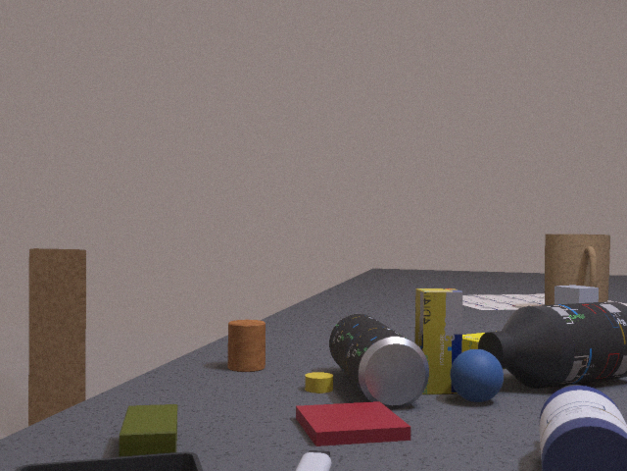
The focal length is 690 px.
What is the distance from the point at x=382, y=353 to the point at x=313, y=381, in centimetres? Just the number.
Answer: 7.8
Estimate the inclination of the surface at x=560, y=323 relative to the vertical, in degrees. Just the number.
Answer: 43
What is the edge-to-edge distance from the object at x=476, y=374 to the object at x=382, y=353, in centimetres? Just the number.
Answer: 2.3
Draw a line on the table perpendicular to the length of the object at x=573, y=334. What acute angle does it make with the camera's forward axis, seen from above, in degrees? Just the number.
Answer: 26
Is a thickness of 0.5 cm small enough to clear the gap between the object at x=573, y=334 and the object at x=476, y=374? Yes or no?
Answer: yes
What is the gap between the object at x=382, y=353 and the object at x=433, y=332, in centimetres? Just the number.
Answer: 0.7
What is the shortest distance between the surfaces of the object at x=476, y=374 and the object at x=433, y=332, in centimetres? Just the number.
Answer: 0.3
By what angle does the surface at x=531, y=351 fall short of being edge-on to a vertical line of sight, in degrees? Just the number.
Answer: 2
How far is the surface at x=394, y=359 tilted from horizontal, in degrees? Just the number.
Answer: 90
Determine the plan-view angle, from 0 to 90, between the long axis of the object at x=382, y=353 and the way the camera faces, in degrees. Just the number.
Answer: 8
